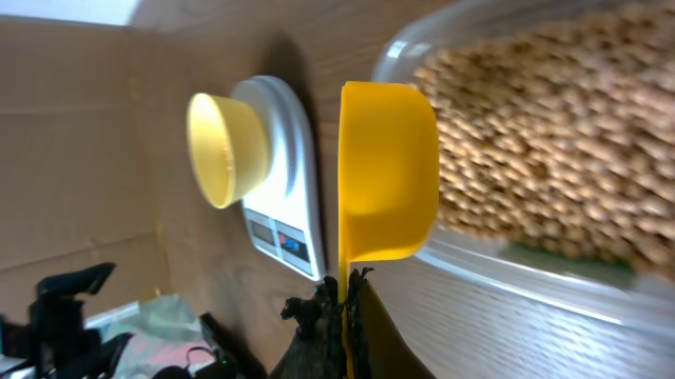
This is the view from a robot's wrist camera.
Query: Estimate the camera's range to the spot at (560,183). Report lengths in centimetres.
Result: The spot at (560,183) appears at a camera distance of 13.8 cm.
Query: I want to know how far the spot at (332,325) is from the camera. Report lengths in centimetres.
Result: The spot at (332,325) lies at roughly 7.3 cm from the camera.
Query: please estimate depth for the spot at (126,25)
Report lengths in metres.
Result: The spot at (126,25) sits 0.925 m from the camera.
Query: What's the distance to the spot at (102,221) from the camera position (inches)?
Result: The spot at (102,221) has a depth from the camera of 37.9 in.
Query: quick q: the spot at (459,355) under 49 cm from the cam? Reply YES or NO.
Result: YES
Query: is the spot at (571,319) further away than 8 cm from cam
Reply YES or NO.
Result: YES
